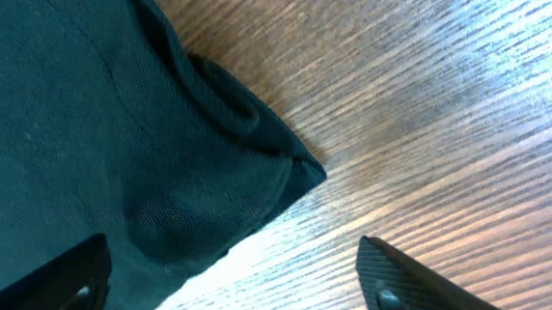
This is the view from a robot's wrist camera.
From the lens, the garment at (104, 136) is about 4 inches away.
To face the garment at (104, 136) head-on, the arm should shift in its camera frame up.
Measured against the claw, the garment at (104, 136) lies left.
